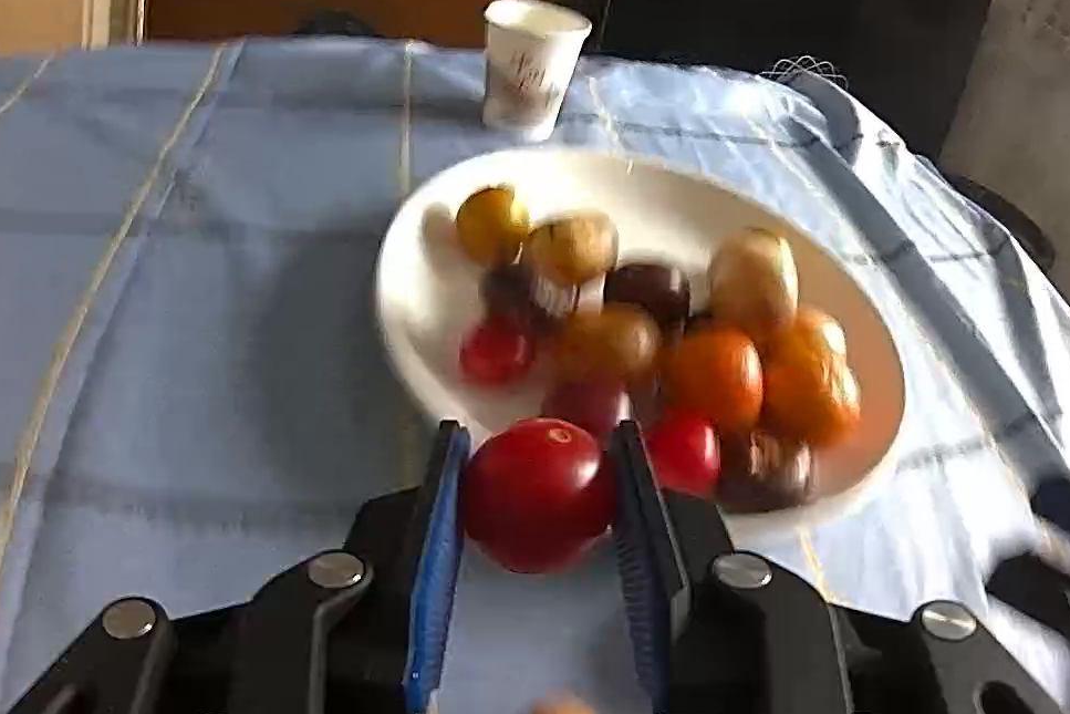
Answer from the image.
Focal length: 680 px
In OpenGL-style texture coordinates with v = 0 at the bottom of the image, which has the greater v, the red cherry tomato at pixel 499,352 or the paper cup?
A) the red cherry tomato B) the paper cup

B

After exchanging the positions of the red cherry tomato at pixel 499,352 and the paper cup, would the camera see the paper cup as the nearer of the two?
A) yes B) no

A

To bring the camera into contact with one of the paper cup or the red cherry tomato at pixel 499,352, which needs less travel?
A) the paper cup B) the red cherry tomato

B

